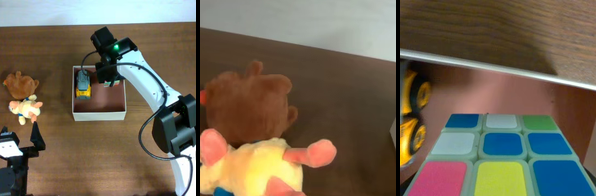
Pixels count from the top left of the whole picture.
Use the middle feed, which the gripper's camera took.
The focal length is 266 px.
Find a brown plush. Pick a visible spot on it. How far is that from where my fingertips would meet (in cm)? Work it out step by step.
Where the fingertips would meet: at (295, 171), depth ≈ 9.5 cm
Brown plush: at (247, 103), depth ≈ 29.1 cm
Forward = object depth - fingertip depth = 29.1 - 9.5 = 19.6 cm
Right of the fingertips ≈ -5.5 cm
Down from the fingertips ≈ -0.6 cm
Total distance = sqrt(forward^2 + right^2 + down^2) = sqrt(19.6^2 + (-5.5)^2 + (-0.6)^2) = 20.4 cm
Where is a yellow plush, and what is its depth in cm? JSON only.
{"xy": [253, 176], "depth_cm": 21.8}
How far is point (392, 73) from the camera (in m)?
0.575
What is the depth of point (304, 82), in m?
0.482
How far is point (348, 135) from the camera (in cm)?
37.7
